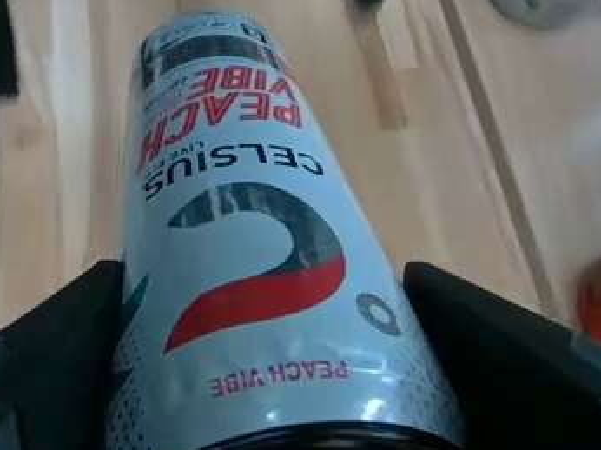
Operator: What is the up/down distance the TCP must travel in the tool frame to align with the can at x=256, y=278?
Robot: 0.017 metres up
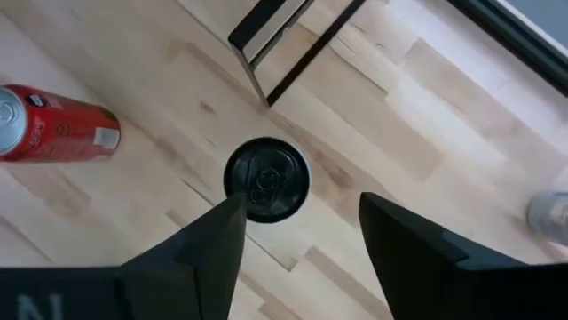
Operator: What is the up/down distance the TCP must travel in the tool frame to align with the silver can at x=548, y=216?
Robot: 0.106 metres down
